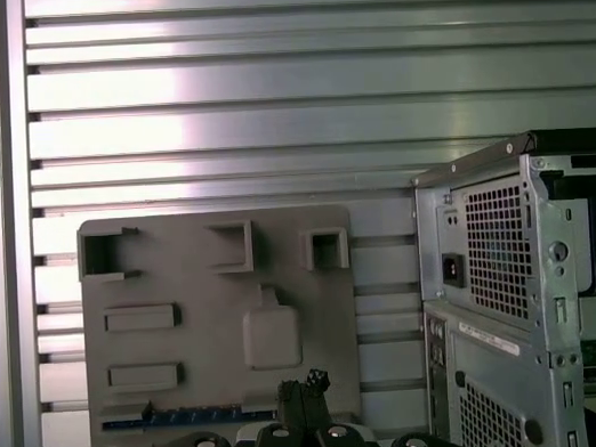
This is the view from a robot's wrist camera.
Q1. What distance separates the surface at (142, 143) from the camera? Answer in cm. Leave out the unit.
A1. 36.6

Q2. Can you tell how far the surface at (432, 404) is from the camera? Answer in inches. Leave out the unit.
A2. 14.2

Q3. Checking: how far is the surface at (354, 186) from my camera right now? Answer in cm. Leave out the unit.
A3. 37.8

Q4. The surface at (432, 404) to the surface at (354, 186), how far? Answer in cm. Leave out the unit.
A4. 18.4

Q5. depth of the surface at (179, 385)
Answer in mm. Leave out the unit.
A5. 354

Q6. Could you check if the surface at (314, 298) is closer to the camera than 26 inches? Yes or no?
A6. Yes

